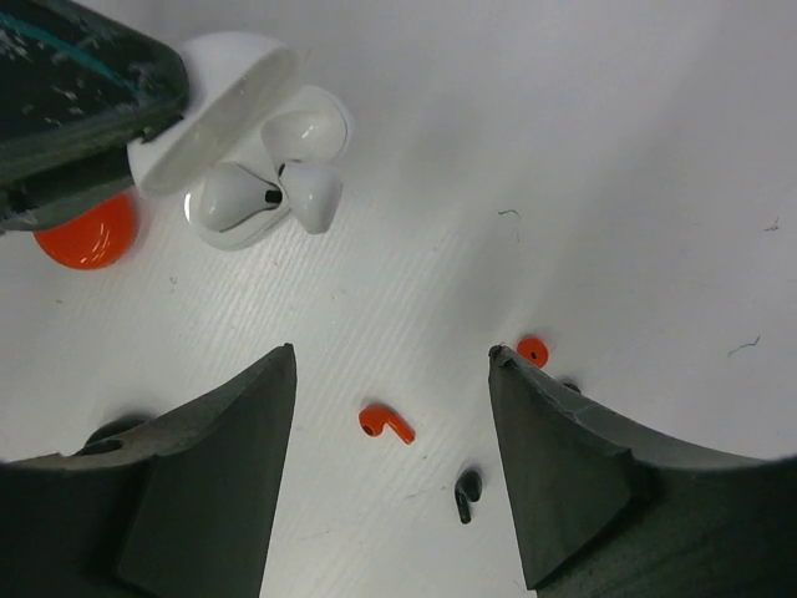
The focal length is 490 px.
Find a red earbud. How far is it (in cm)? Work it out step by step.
Pixel: (375, 416)
Edge pixels: (359, 416), (413, 427)
Size in pixels = sqrt((413 - 359)**2 + (427 - 416)**2) = 55 px
Actual size ~ 3.0 cm
Depth = focal length * actual size / size in pixels = 490 * 3.0 / 55 = 26.7 cm
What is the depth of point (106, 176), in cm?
12.0
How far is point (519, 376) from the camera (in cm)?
11.5
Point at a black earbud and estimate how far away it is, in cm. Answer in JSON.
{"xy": [466, 493], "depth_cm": 25.3}
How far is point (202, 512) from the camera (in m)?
0.077
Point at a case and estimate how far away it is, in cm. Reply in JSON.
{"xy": [243, 100], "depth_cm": 10.3}
